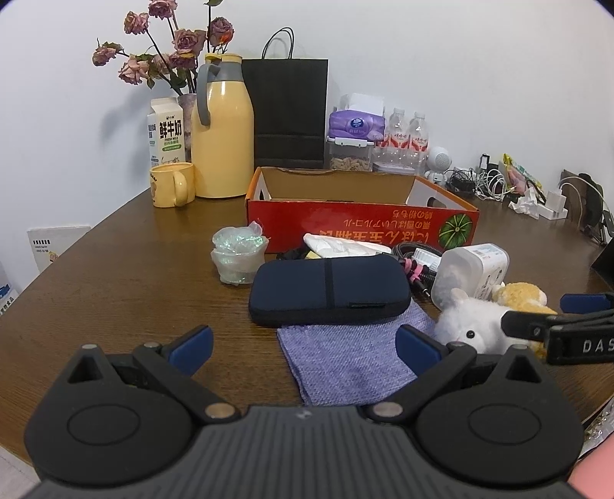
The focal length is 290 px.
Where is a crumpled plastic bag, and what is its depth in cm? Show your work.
Pixel: (238, 253)
Edge pixels: (235, 227), (246, 284)
Span in pixels = √((246 − 235)² + (284 − 227)²) = 58 px
Physical span ≈ 6.0 cm
Depth = focal length × physical span / span in pixels = 290 × 6.0 / 58 = 30.0 cm
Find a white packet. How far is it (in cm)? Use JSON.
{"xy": [342, 246], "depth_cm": 31.2}
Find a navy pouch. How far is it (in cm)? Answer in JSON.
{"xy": [328, 290], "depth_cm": 24.0}
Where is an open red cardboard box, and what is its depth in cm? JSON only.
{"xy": [361, 227], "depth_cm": 35.6}
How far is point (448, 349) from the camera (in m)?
0.10
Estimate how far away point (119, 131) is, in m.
0.71
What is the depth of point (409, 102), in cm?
73.1
